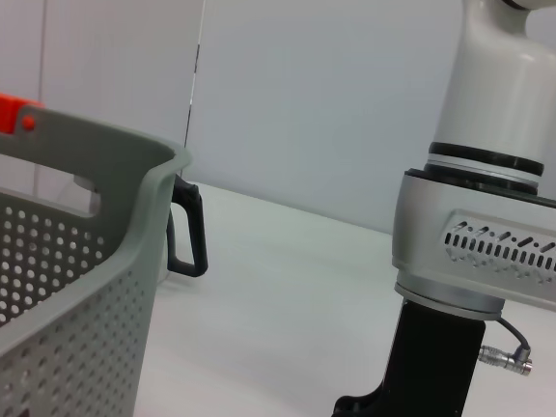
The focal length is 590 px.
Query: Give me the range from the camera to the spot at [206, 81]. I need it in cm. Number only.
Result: 89.6
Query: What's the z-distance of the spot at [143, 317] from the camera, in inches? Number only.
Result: 13.1
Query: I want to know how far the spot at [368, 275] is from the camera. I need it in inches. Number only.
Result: 28.4
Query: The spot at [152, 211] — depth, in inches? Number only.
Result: 11.3
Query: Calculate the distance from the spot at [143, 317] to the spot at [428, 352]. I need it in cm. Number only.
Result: 15.8
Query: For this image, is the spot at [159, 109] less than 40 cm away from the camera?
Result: No.
